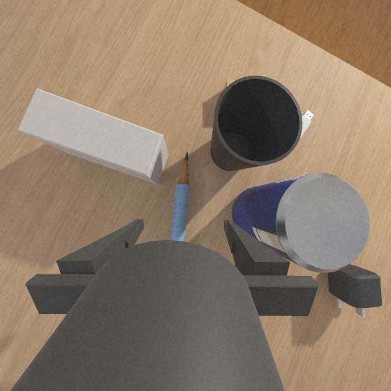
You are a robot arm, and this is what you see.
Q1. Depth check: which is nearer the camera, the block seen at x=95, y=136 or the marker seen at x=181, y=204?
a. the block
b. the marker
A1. a

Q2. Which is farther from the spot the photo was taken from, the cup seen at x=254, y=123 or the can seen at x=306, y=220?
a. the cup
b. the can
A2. a

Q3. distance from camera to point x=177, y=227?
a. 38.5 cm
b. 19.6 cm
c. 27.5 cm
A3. b

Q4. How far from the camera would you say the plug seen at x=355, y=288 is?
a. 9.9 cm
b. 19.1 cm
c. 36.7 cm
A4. b

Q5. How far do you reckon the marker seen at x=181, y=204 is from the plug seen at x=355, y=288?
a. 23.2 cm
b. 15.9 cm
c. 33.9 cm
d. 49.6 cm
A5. a

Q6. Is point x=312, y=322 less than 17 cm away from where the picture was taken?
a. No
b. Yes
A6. a

